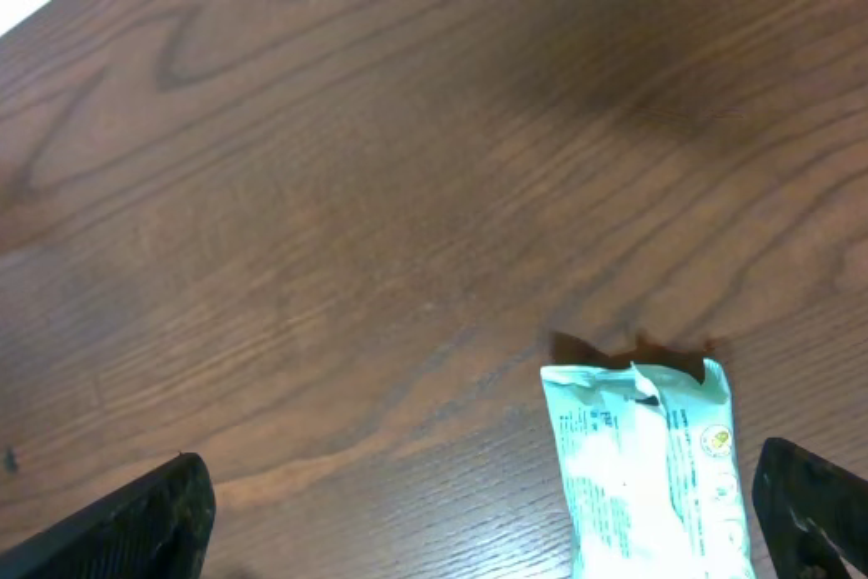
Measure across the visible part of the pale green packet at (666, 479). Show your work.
Actual size ~ 6.9 cm
Edges: (567, 494), (738, 469)
Size in pixels = sqrt((738 - 567)**2 + (494 - 469)**2) = 173 px
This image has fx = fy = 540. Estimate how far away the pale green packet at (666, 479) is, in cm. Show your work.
Depth = focal length * actual size / size in pixels = 540 * 6.9 / 173 = 21.5 cm
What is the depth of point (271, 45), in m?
0.30
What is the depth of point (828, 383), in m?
0.22
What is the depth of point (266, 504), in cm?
29.4
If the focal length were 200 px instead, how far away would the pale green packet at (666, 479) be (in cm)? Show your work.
Depth = focal length * actual size / size in pixels = 200 * 6.9 / 173 = 8.0 cm
